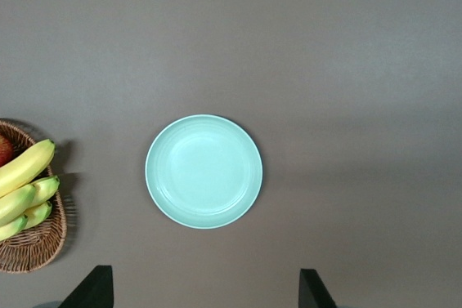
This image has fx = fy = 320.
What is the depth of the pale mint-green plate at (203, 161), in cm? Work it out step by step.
True span ≈ 19.8 cm
Edges: (145, 171), (262, 171)
Span in the image = 262 − 145 = 117 px
Depth = focal length × true span ÷ span in the image = 320 × 19.8 ÷ 117 = 54.2 cm
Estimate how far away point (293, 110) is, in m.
0.54
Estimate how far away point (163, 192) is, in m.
0.56
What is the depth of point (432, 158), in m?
0.56
